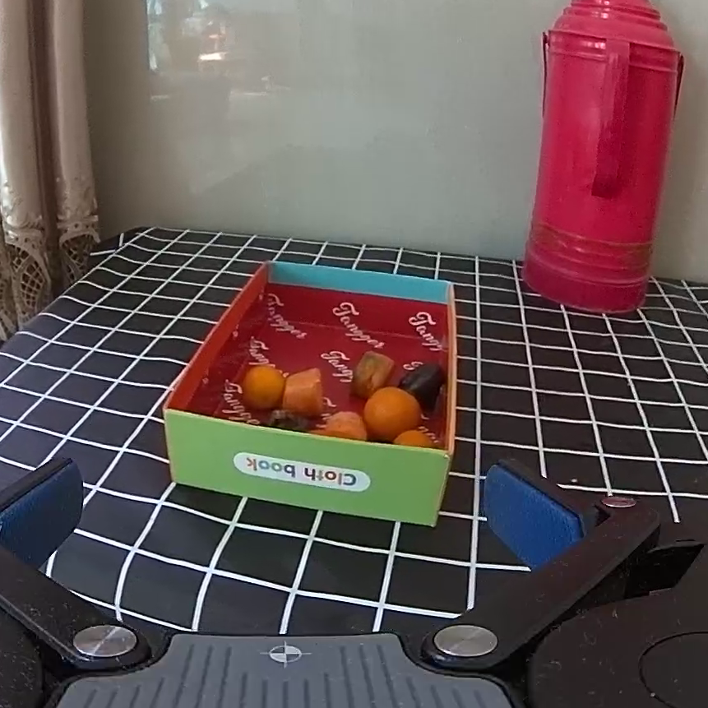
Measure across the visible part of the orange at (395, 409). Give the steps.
True size ≈ 3.6 cm
Opposite edges: (366, 424), (416, 399)
Size in the image = √((416 − 366)² + (424 − 399)²) = 56 px
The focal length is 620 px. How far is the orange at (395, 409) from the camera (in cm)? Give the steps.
Depth = focal length × true size ÷ size in the image = 620 × 3.6 ÷ 56 = 39.9 cm
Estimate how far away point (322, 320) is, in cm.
54.5
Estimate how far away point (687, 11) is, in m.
0.543
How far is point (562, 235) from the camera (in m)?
0.581
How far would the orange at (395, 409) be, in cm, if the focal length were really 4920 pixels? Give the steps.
Depth = focal length × true size ÷ size in the image = 4920 × 3.6 ÷ 56 = 316.3 cm
